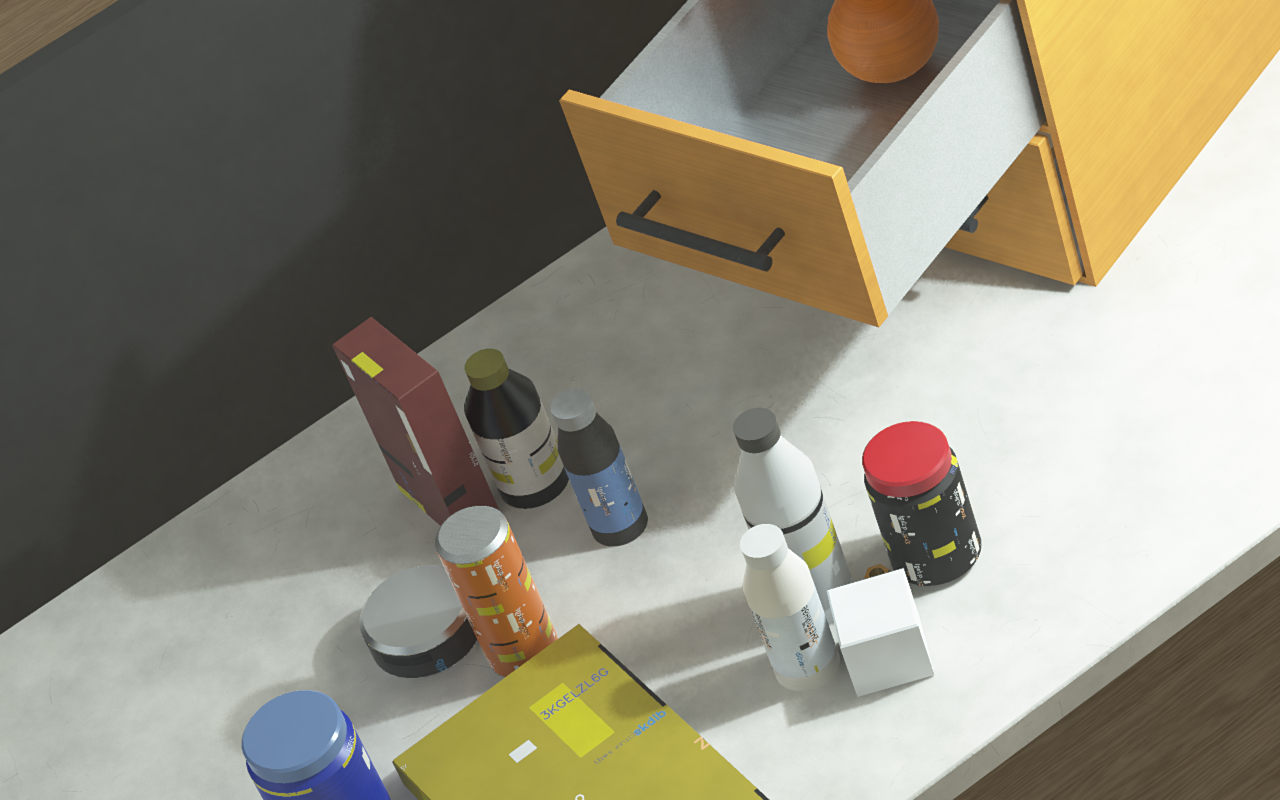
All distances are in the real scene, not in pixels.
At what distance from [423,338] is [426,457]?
40.0 centimetres

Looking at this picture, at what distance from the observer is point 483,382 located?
256.4cm

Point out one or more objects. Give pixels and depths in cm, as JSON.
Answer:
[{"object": "jar", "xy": [921, 503], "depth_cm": 241.2}, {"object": "bottle", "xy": [787, 611], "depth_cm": 238.4}]

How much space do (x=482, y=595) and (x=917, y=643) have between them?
305 millimetres

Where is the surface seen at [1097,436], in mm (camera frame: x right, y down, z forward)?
(328, 26, 2535)

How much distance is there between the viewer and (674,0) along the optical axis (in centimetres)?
292.2

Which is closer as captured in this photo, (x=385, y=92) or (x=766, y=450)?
(x=766, y=450)

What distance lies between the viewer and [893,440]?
2432mm

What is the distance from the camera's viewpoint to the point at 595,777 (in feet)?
7.88

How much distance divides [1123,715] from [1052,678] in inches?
43.66

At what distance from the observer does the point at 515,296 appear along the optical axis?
9.221ft

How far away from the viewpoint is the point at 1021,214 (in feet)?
8.57

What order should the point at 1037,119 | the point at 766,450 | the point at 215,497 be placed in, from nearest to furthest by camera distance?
the point at 766,450, the point at 1037,119, the point at 215,497

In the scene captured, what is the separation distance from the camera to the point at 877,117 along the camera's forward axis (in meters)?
2.59

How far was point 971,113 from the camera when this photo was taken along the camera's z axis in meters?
2.46

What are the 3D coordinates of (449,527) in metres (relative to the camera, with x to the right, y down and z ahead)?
(-0.132, 0.089, 2.454)

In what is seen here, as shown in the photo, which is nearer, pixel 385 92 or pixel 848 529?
pixel 848 529

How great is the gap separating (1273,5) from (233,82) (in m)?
0.81
